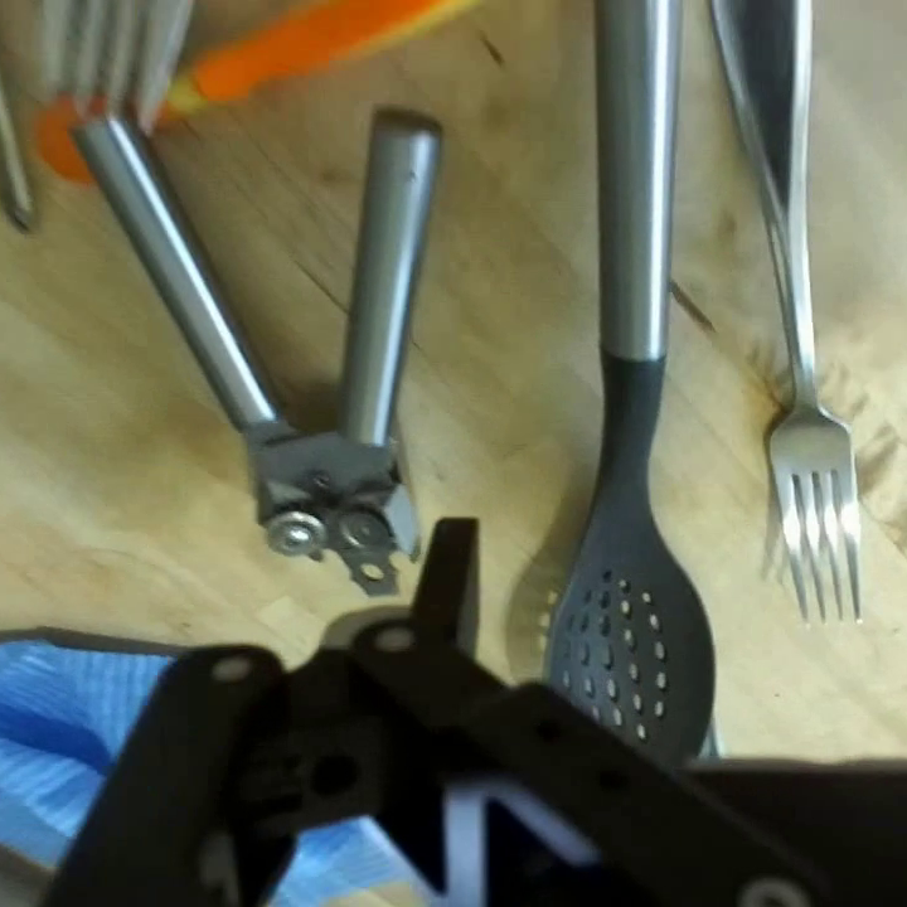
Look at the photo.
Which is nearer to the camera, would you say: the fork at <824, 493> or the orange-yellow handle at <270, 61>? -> orange-yellow handle
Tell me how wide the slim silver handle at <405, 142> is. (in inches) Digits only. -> 0.7
